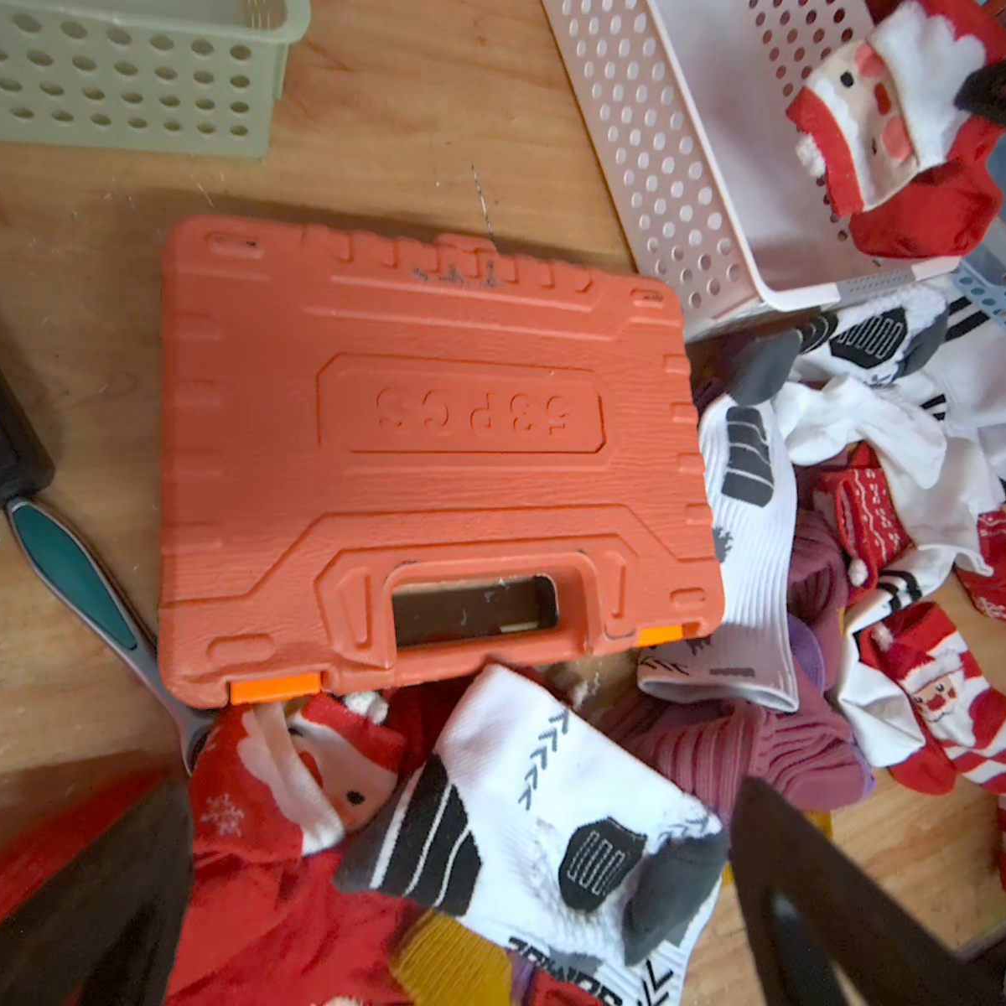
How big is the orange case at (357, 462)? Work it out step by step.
Real size ~ 25.5 cm
Edges: (163, 460), (701, 467)
Apparent size = sqrt((701 - 163)**2 + (467 - 460)**2) = 538 px
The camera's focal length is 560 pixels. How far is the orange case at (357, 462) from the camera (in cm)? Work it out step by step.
Distance = focal length * real size / apparent size = 560 * 25.5 / 538 = 26.5 cm
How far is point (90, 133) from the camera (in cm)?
26.2
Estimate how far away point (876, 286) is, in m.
0.340
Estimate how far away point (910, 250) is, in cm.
33.1
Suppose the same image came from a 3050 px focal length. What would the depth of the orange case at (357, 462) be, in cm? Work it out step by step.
Distance = focal length * real size / apparent size = 3050 * 25.5 / 538 = 144.6 cm
